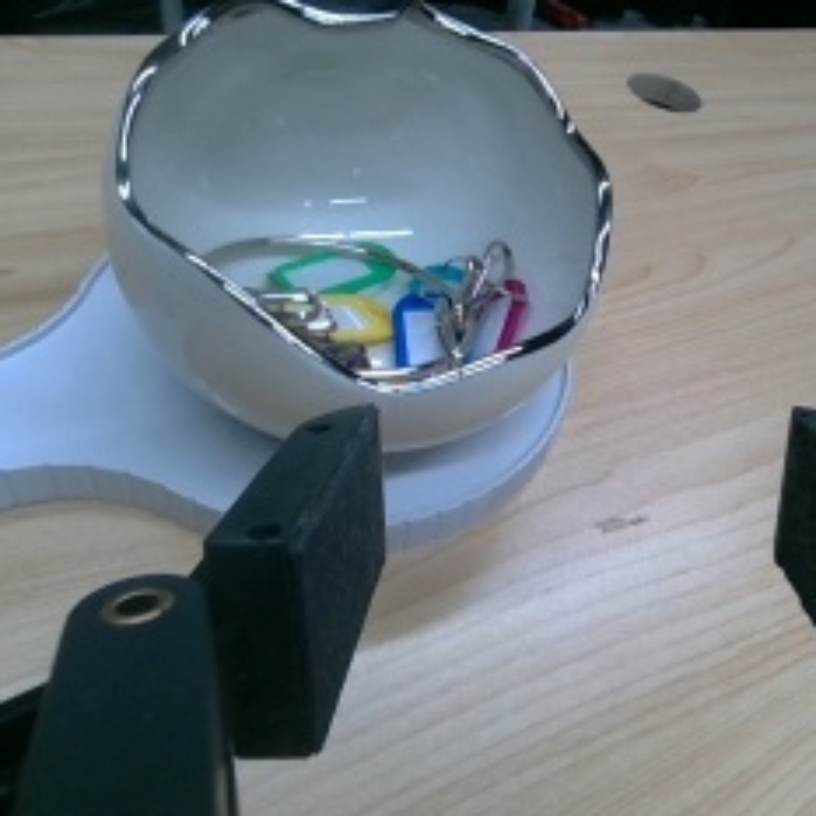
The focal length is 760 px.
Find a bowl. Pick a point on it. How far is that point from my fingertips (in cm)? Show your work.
Where the fingertips would meet: pixel (576, 471), depth ≈ 11.4 cm
Bowl: pixel (358, 208), depth ≈ 26.6 cm
Ahead = object depth - fingertip depth = 26.6 - 11.4 = 15.2 cm
Right of the fingertips ≈ -6.3 cm
Down from the fingertips ≈ -8.2 cm
Distance = √(ahead² + right² + down²) = √(15.2² + (-6.3)² + (-8.2)²) = 18.4 cm
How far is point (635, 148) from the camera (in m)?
0.425
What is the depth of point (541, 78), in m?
0.230
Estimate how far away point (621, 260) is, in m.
0.352
